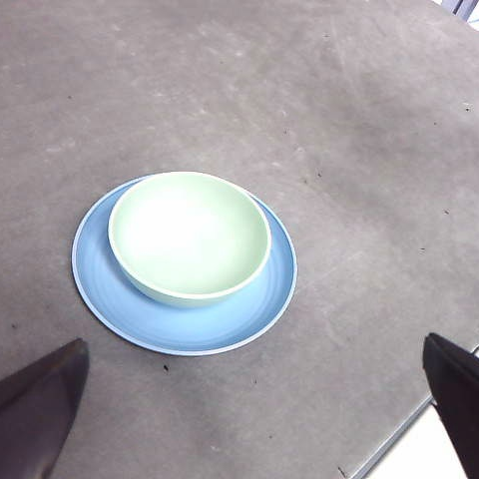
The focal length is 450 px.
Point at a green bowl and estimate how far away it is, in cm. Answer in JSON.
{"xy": [189, 235], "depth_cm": 44.6}
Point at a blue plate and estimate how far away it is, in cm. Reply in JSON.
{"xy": [223, 326], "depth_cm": 39.8}
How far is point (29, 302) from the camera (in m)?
0.377
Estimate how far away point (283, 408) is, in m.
0.370
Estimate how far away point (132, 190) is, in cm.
40.1
